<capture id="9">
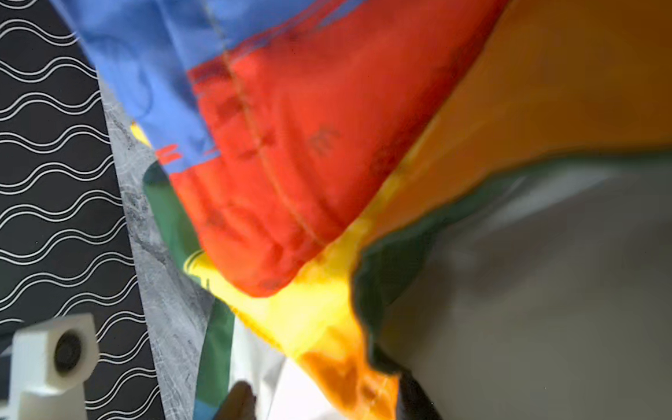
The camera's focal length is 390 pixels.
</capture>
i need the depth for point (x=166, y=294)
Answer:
That's 41.0 cm.
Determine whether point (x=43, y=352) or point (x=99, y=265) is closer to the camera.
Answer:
Point (x=43, y=352) is nearer the lens.
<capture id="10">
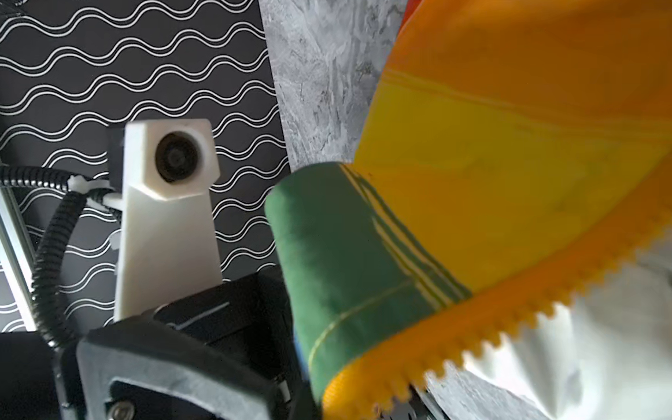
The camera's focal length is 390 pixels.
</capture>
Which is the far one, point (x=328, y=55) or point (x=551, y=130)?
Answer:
Point (x=328, y=55), I'd say.
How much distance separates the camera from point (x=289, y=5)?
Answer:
It's roughly 39.1 cm from the lens.
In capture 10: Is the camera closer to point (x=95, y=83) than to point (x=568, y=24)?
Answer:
No
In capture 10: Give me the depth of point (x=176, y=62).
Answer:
That's 54.9 cm.
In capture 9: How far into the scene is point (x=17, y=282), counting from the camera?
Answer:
Looks like 46.5 cm.
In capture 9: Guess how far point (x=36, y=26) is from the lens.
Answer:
Roughly 45.3 cm from the viewpoint.
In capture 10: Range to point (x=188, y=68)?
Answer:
Estimated at 55.7 cm.
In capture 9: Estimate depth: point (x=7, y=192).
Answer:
Its depth is about 45.0 cm.
